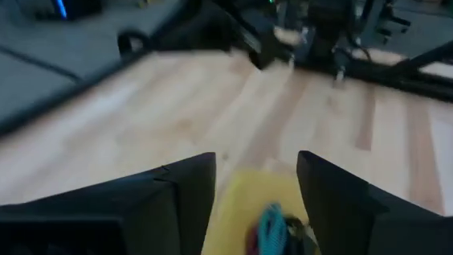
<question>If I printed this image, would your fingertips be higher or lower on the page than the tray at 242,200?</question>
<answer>Higher.</answer>
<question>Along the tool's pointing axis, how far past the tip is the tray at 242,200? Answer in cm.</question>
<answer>Approx. 13.7 centimeters.</answer>
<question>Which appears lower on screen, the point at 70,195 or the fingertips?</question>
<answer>The point at 70,195.</answer>
